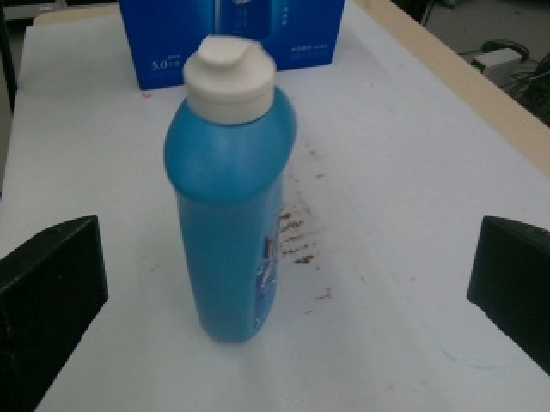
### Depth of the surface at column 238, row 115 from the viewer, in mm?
Roughly 132 mm from the viewpoint.

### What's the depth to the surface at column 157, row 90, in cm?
Roughly 43.5 cm from the viewpoint.

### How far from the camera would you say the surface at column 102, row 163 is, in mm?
Its depth is about 354 mm.

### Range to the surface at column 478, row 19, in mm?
2165 mm from the camera.

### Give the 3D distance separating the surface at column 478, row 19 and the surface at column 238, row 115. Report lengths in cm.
Just about 255.3 cm.

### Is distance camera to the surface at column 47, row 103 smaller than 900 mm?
yes

